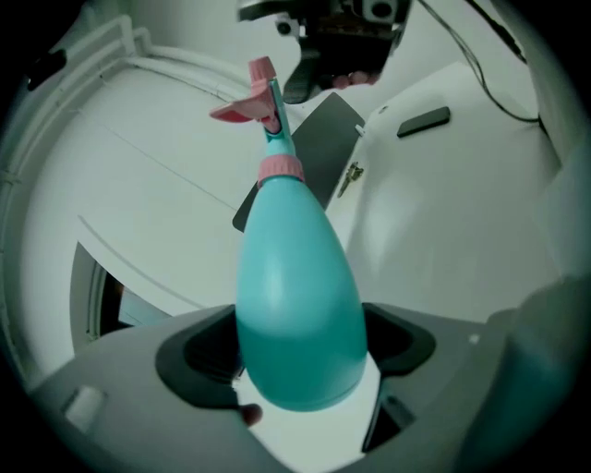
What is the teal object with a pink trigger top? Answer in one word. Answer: Bottle
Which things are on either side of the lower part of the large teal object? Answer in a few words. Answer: Black gripper fingers
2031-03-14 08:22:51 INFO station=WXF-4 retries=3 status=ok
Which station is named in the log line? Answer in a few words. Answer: WXF-4
Please compare the point at (423, 225) and the point at (325, 115) and say which is nearer to the camera. Format: JSON Answer: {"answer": "point at (423, 225)"}
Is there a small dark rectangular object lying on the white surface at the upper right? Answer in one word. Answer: Yes
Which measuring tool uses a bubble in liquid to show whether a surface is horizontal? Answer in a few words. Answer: A spirit level
